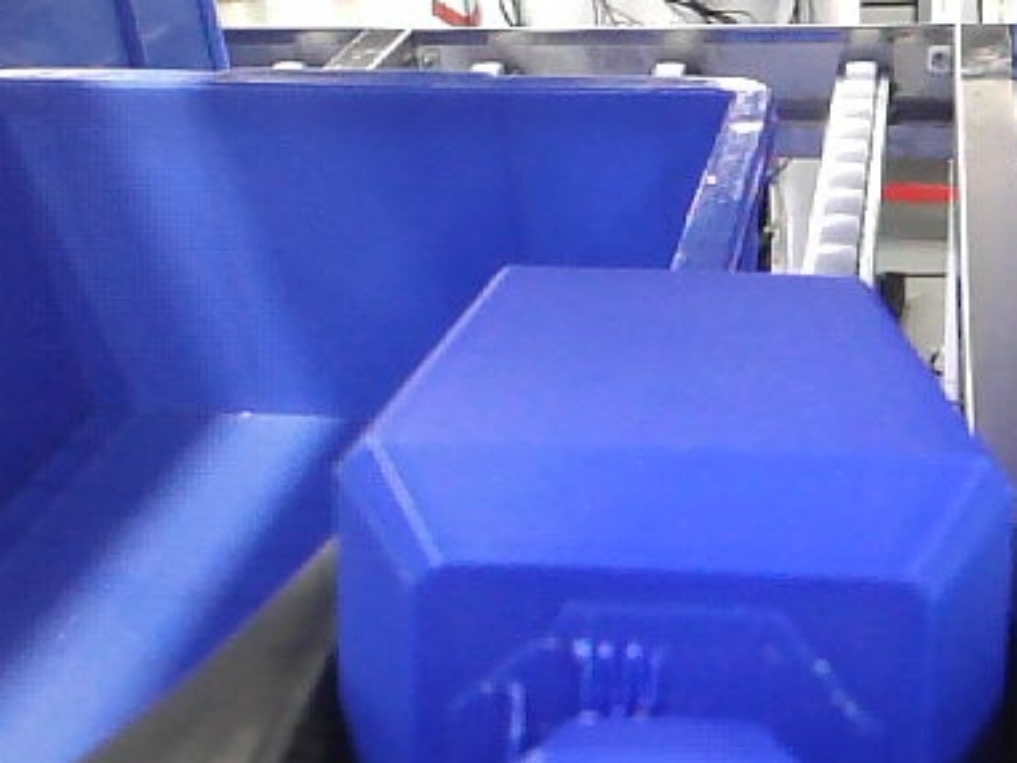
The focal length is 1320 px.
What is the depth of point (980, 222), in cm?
73.4
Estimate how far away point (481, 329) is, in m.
0.115
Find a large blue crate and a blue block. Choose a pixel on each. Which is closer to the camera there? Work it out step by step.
Large blue crate: pixel (116, 302), depth ≈ 61.7 cm
Blue block: pixel (655, 497), depth ≈ 8.5 cm
Comparison: 8.5 < 61.7
Closer: blue block
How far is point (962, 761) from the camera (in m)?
0.085
